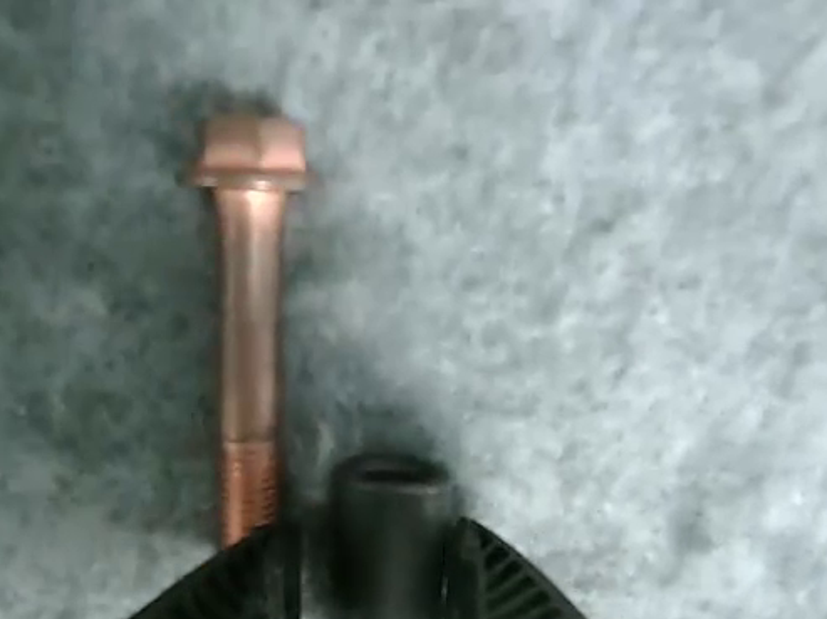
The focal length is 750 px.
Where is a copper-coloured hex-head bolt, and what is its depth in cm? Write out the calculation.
Position in the image: (252, 163)
Edges: (245, 117), (277, 506)
Apparent size = √((277 − 245)² + (506 − 117)²) = 390 px
Actual size ≈ 5.7 cm
Depth = focal length × actual size ÷ apparent size = 750 × 5.7 ÷ 390 = 11.0 cm
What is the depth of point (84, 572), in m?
0.12
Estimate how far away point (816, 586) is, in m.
0.12
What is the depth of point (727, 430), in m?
0.12
